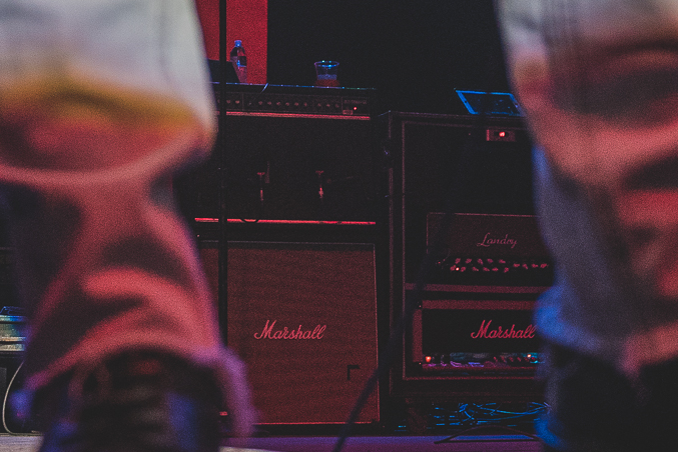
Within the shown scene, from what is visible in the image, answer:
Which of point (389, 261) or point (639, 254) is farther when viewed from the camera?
point (389, 261)

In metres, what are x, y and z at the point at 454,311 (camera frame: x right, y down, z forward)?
(0.36, 0.26, 3.86)

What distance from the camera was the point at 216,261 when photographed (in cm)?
376

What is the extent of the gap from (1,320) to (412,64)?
6.72ft

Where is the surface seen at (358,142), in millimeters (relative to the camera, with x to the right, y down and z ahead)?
(60, -266, 3894)

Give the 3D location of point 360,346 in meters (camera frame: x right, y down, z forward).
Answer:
(0.06, 0.37, 3.82)

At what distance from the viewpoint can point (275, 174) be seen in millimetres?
3791

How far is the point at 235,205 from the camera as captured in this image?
3.75 meters

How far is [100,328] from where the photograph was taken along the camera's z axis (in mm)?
664

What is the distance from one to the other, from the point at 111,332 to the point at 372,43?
4480 millimetres

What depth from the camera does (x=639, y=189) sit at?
67cm

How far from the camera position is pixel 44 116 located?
64cm

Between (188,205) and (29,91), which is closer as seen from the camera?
(29,91)

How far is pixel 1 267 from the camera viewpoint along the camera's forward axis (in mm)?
4555

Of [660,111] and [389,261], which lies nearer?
[660,111]

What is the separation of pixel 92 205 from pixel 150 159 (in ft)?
0.13

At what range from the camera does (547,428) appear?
80 cm

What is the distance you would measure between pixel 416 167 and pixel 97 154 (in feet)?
10.8

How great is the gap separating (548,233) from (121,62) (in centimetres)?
29

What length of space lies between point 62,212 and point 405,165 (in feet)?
10.7

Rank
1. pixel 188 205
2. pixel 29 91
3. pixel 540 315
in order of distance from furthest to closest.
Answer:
pixel 188 205, pixel 540 315, pixel 29 91

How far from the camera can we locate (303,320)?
3.76 meters

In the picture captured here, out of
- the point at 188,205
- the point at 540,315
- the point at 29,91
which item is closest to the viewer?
the point at 29,91
